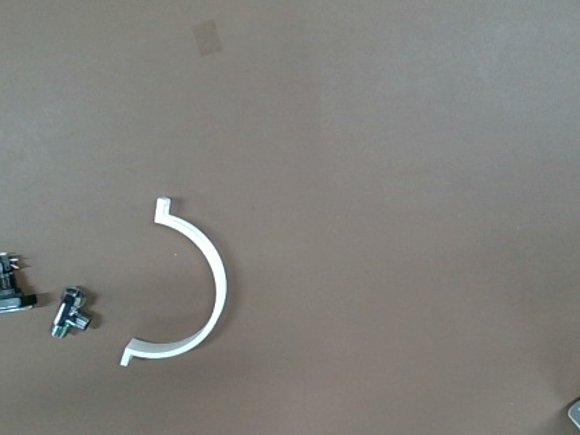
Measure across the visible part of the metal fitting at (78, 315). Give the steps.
True size ≈ 3.7 cm
Endpoints: (58, 309), (91, 320)
Apparent size = √((91 - 58)² + (320 - 309)²) = 35 px
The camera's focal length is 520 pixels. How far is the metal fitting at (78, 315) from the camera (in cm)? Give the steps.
Depth = focal length · true size / apparent size = 520 · 3.7 / 35 = 55.0 cm
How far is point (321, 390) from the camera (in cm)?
59.7
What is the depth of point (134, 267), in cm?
57.4
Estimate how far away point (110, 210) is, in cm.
56.0
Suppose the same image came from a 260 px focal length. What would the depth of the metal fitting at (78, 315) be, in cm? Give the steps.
Depth = focal length · true size / apparent size = 260 · 3.7 / 35 = 27.5 cm
